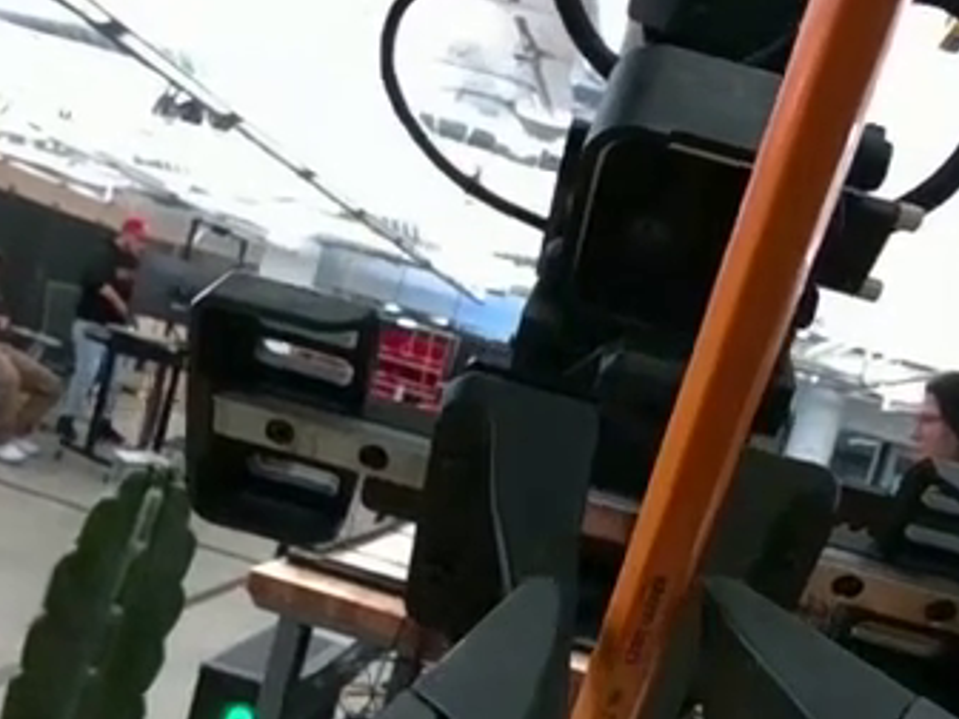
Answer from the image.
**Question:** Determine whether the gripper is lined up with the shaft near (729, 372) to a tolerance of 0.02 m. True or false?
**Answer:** False

